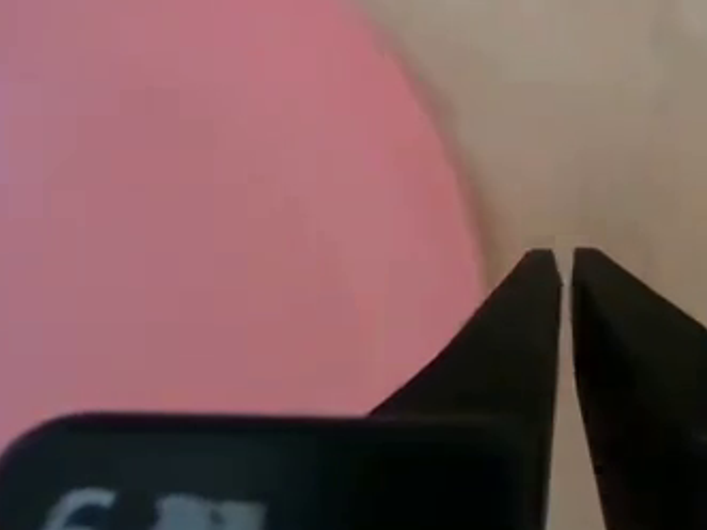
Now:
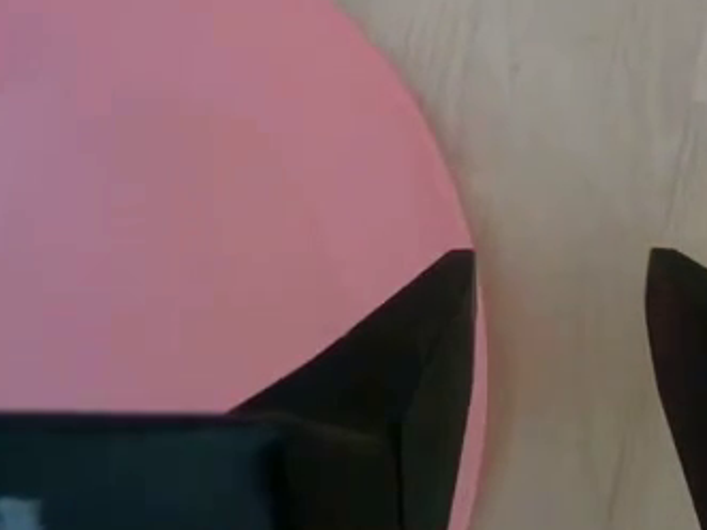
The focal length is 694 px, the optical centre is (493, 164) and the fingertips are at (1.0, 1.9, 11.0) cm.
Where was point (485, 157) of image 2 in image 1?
[466, 101]
